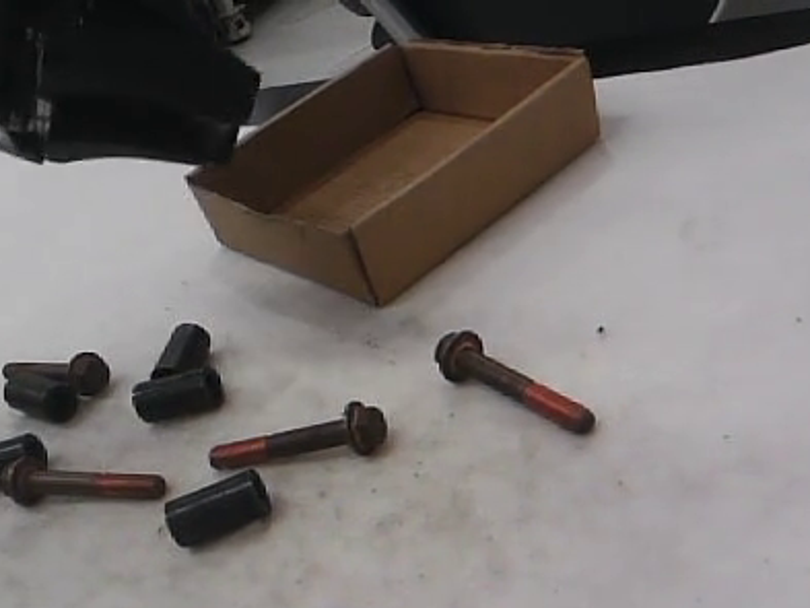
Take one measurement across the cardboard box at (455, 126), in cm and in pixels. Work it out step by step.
Real size ≈ 17.9 cm
Edge pixels: (260, 258), (565, 52)
Size in the image = √((565 − 260)² + (258 − 52)²) = 368 px
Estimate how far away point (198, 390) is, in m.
0.417
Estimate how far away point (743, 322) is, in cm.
36.7
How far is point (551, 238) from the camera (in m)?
0.446
